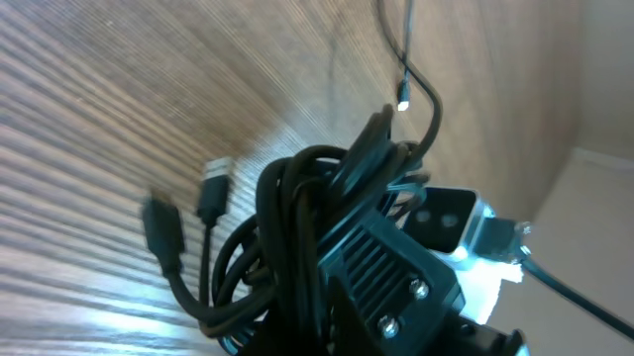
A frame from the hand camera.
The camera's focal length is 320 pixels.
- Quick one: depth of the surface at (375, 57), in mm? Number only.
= 266
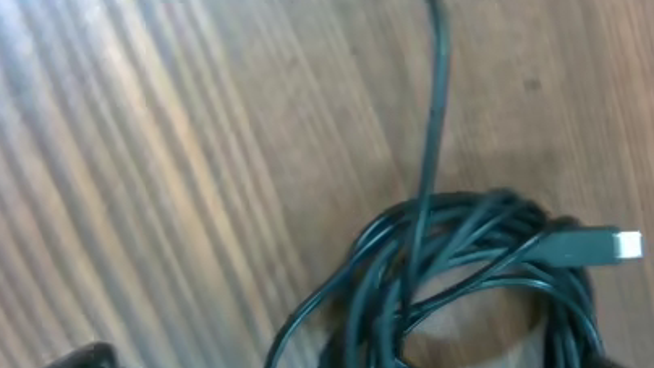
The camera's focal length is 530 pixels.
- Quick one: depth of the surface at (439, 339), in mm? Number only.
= 179
